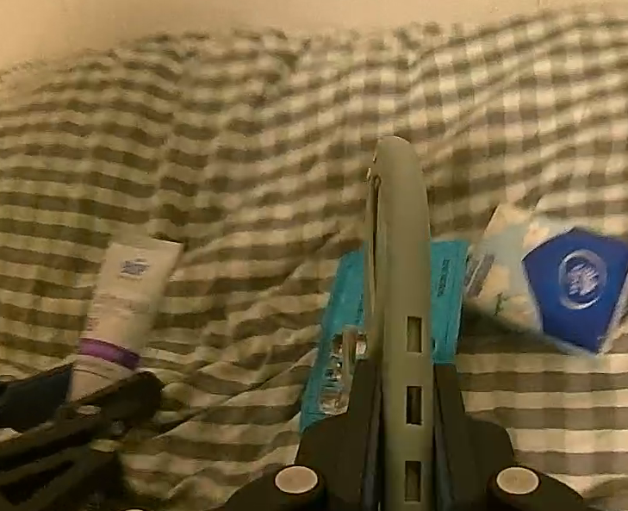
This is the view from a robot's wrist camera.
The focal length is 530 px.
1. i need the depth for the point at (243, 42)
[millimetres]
334 millimetres
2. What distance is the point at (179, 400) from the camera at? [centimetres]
23.9 centimetres
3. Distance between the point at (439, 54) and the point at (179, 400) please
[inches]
9.5 inches
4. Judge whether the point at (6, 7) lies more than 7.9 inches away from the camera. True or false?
true
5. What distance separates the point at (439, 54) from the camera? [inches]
11.7 inches
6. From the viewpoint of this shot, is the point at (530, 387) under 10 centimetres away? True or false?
false
